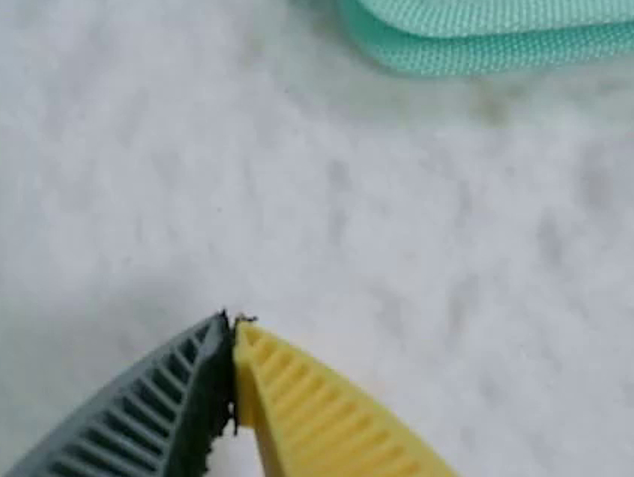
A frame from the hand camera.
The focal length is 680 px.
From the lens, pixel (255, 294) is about 0.157 meters away.
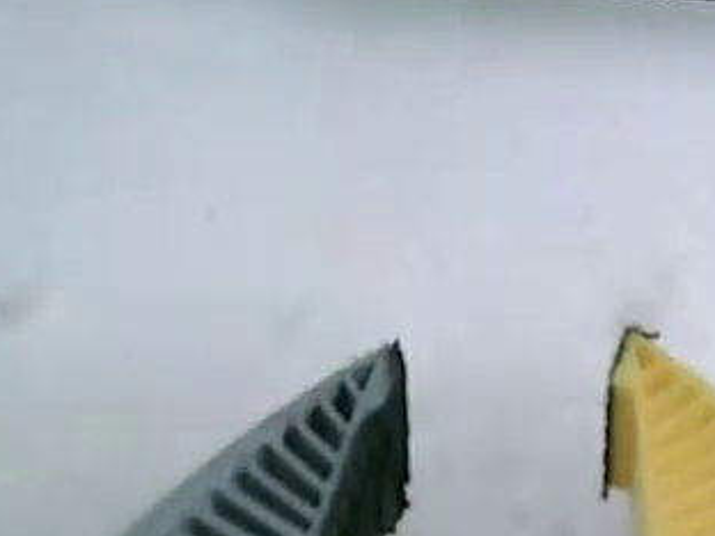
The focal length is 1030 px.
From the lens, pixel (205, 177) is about 0.379 meters away.
